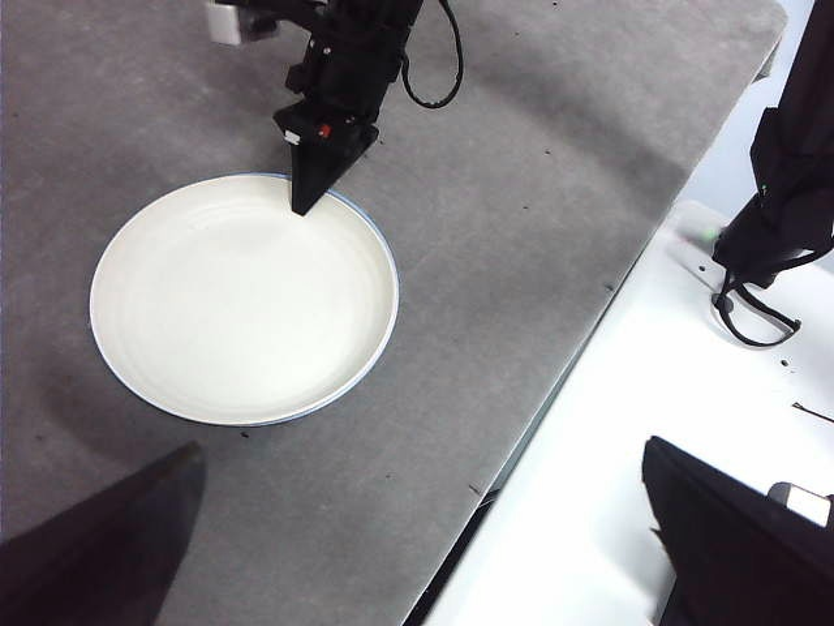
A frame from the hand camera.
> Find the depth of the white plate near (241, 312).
Depth: 435 millimetres.
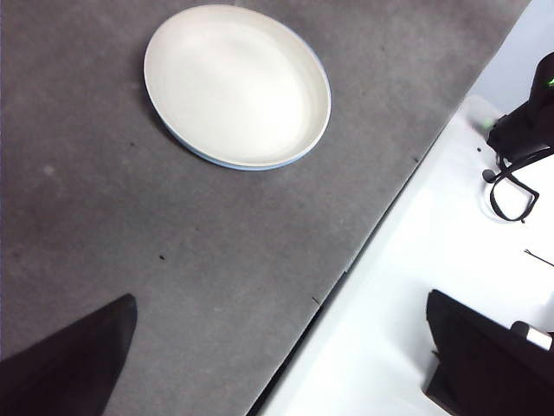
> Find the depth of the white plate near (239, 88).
Depth: 454 millimetres.
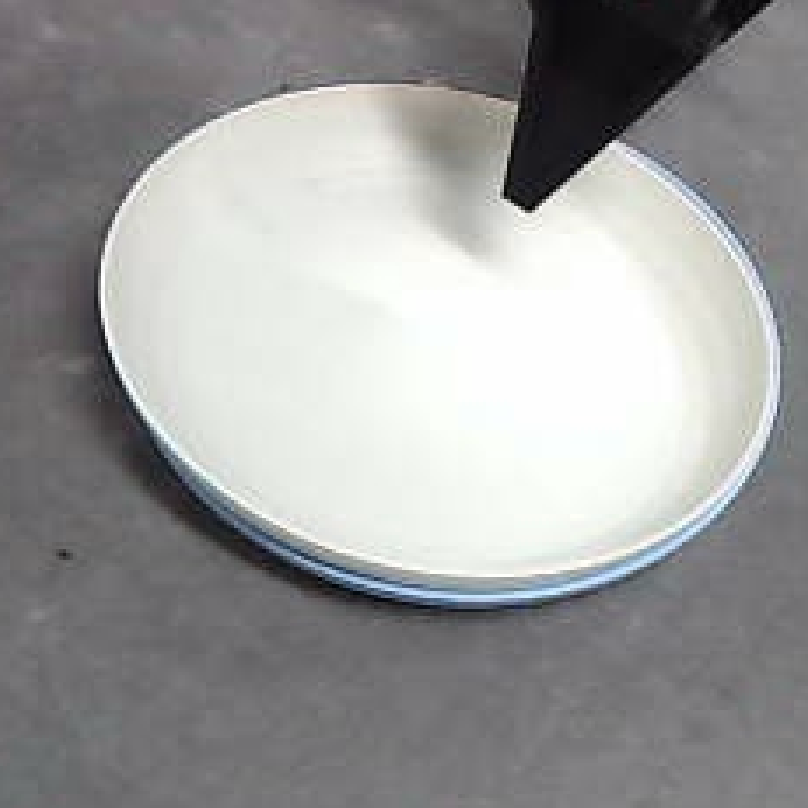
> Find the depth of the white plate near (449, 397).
Depth: 495 millimetres.
